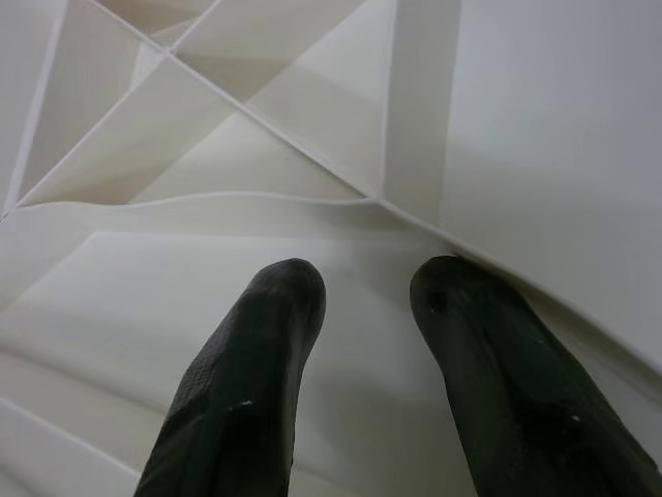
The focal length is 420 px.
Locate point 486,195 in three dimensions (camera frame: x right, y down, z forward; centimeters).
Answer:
(4.0, -1.3, 11.0)

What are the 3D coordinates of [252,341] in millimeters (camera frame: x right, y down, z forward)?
(-12, 15, 65)

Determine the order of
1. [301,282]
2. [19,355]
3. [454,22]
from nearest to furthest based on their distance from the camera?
[301,282], [454,22], [19,355]

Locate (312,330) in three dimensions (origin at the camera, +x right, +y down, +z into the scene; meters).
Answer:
(-0.004, 0.018, 0.090)

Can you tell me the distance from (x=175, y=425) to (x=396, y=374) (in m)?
0.051

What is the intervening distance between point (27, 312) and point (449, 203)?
0.183 metres

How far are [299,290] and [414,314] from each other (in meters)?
0.026

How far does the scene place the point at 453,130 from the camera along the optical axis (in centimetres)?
11.9

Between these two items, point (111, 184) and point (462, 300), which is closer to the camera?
point (462, 300)

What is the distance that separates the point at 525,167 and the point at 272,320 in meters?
0.075

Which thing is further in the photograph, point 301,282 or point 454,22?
point 454,22

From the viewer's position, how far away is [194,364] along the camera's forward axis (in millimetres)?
65

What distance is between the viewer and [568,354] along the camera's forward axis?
0.064m

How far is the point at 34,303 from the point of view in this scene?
0.183m

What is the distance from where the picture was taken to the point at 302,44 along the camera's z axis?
152 millimetres

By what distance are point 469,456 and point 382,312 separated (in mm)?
38

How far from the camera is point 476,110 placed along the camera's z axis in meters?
0.116

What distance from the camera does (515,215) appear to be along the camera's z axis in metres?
0.105

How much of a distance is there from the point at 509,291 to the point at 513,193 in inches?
1.73

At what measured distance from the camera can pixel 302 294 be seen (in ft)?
0.279

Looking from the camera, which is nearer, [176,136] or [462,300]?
[462,300]

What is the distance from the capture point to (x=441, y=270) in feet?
0.273

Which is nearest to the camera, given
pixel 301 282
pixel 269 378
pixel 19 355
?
pixel 269 378
